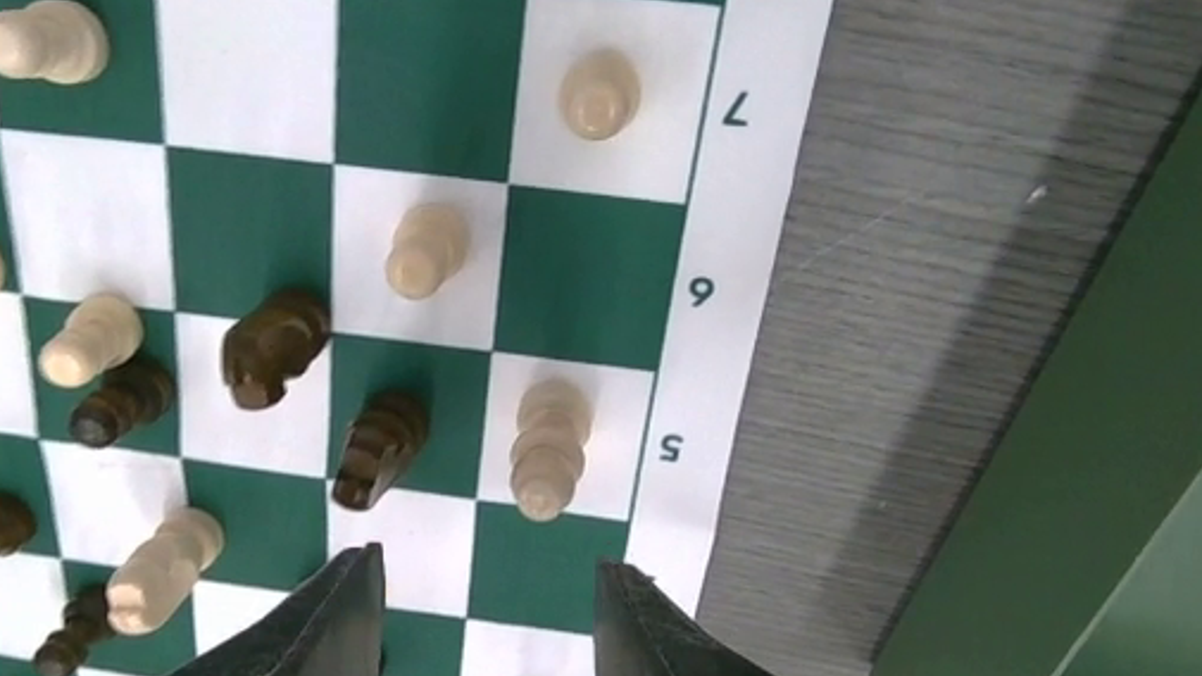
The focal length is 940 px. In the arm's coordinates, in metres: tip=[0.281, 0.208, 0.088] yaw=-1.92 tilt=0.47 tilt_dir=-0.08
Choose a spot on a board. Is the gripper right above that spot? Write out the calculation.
Board: pixel (332, 65)
Where the gripper would land: (512, 484)
Error right in the picture ≈ -0.041 m
Error up in the picture ≈ 0.074 m
Picture right, in the arm's axes = (cos(yaw), sin(yaw)) = (cos(-1.92), sin(-1.92)) = (-0.342, -0.940)
Picture up, in the arm's axes = (-sin(yaw), cos(yaw)) = (0.940, -0.342)
Move = error right × picture right + error up × picture up = -0.041 × (-0.342, -0.940) + 0.074 × (0.940, -0.342) = (0.084, 0.013) m
Goal = tip + move = (0.281, 0.208) + (0.084, 0.013) = (0.365, 0.221) m
Distance to move = √(0.084² + 0.013²) = 0.085 m
Lined up (within 0.02 m)? 0.085 ≥ 0.02, so no
